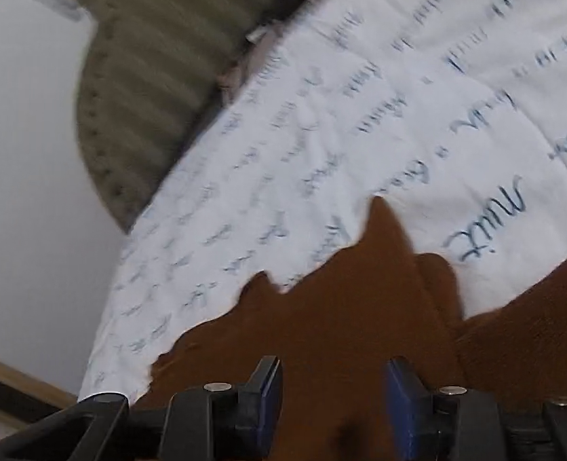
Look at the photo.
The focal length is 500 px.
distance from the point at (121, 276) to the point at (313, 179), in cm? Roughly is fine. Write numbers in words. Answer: forty centimetres
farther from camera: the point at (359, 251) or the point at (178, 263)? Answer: the point at (178, 263)
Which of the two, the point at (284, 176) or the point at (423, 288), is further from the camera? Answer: the point at (284, 176)
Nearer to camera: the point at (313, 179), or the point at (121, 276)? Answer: the point at (313, 179)
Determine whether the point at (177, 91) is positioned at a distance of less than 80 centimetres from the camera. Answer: no
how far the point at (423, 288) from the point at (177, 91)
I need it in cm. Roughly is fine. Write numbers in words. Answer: one hundred four centimetres
